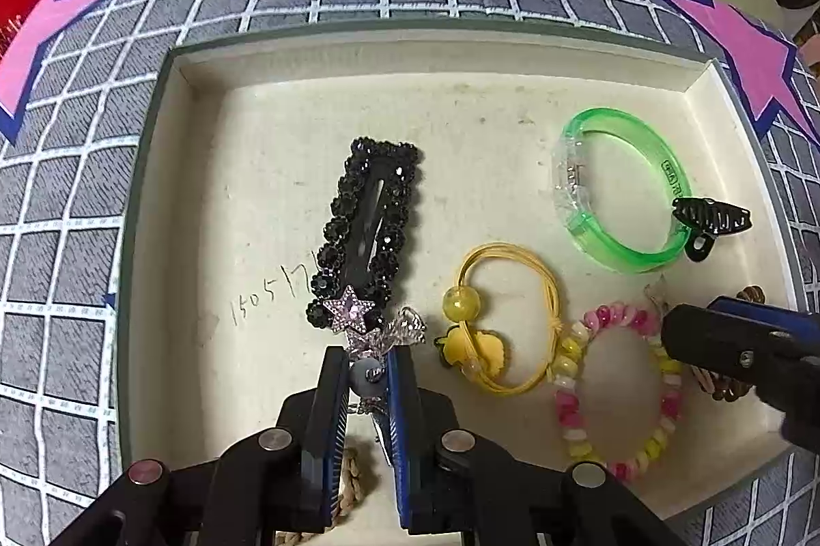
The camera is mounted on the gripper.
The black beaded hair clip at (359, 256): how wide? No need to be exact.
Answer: 1 in
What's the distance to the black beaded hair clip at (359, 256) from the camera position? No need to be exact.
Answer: 6 in
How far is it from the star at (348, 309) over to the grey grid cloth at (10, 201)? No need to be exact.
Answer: 8 in
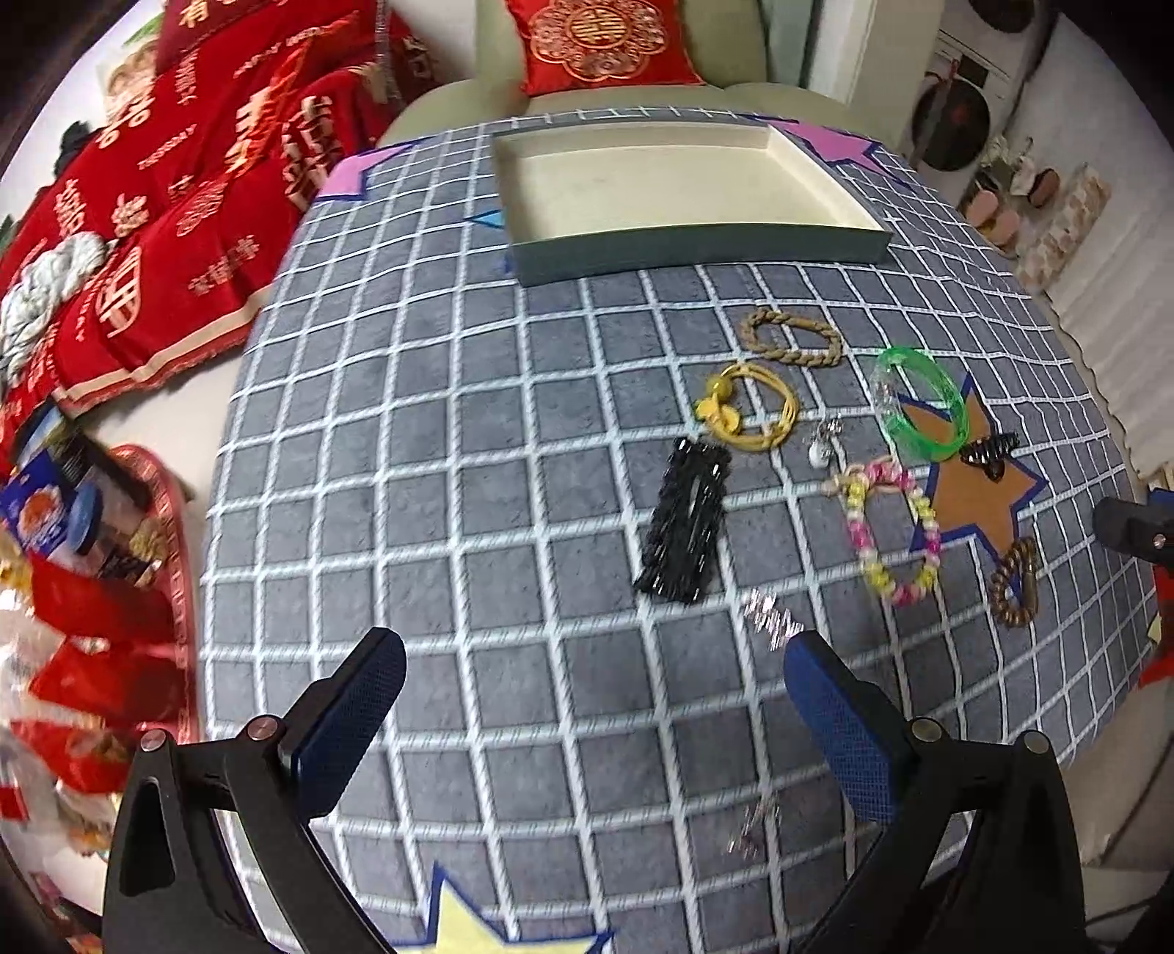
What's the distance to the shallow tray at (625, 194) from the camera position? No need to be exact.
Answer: 12 in
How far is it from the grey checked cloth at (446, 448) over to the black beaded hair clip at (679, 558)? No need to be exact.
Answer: 5 in
